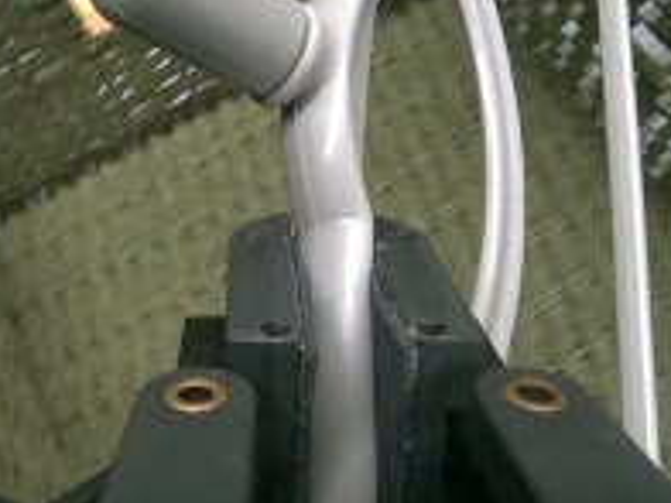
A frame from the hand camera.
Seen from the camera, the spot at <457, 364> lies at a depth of 8 centimeters.
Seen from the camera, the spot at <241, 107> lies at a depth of 34 centimeters.
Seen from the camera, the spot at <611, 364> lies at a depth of 28 centimeters.
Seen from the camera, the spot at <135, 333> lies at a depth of 30 centimeters.
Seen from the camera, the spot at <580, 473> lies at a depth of 6 centimeters.
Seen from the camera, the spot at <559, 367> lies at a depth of 28 centimeters.
